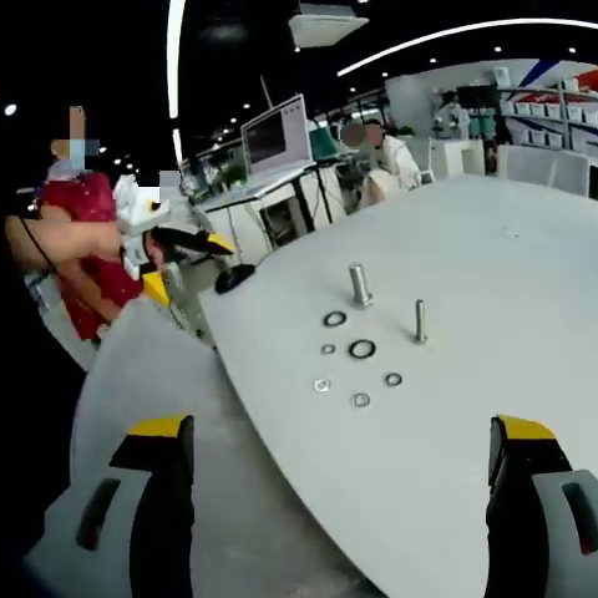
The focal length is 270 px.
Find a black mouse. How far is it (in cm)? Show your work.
Location: (236, 274)
Edge pixels: (214, 288), (252, 265)
Size in the image = sqrt((252 - 214)**2 + (288 - 265)**2) = 44 px
True size ~ 10.1 cm
Depth = focal length * true size / size in the image = 270 * 10.1 / 44 = 62.0 cm
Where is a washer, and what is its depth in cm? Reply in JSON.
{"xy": [363, 348], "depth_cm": 32.3}
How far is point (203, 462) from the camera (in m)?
0.227
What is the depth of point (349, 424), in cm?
24.2
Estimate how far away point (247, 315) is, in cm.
45.5
